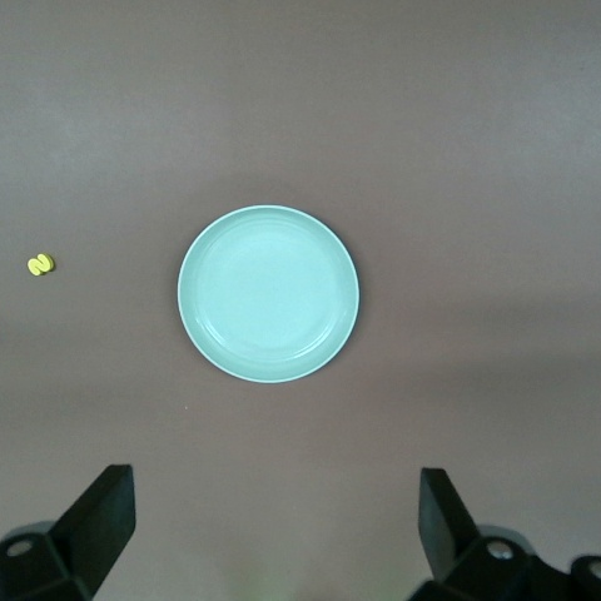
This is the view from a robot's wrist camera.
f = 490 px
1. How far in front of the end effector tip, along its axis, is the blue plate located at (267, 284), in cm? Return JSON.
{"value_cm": 39.3}
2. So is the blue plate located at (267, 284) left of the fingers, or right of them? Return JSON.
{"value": "left"}
